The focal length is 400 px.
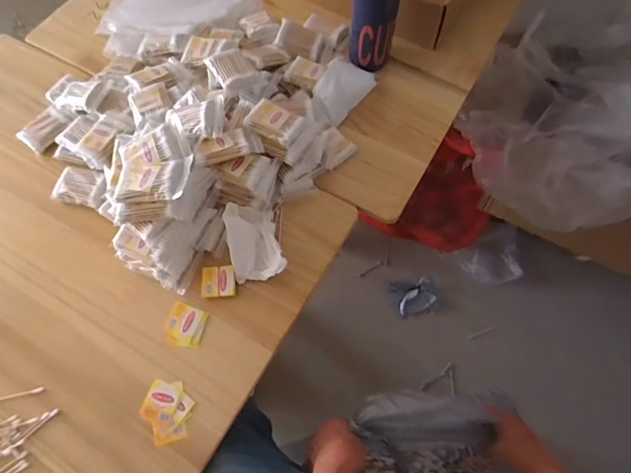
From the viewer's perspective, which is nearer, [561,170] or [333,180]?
[333,180]

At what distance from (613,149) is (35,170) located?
99.3 cm

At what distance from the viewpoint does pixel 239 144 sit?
530 millimetres

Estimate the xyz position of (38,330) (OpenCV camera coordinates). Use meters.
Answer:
(-0.370, 0.126, 0.540)

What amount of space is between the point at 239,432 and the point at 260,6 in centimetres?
71.6

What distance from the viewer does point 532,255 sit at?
1.05m

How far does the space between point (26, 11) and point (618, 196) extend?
6.571ft

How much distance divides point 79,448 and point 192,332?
18.2 cm

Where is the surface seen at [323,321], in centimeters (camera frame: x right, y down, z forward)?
(2.1, 21.6, 102.1)

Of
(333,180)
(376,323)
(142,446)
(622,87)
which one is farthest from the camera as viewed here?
(376,323)

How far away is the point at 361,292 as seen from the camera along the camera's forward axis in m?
1.06

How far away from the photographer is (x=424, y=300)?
1039 millimetres

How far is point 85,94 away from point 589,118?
0.82 metres

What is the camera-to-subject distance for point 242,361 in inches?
20.15

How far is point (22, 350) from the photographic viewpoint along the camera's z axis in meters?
0.53

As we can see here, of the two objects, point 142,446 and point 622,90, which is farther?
point 622,90

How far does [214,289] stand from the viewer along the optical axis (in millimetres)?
534

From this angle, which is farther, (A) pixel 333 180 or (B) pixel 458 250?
(B) pixel 458 250

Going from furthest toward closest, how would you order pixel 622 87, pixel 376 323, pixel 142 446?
pixel 376 323, pixel 622 87, pixel 142 446

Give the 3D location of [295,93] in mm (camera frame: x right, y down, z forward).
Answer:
(-33, -234, 661)

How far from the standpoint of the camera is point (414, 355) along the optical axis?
3.264ft

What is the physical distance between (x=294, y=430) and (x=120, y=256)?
0.61 metres

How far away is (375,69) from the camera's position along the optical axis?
67.3 centimetres
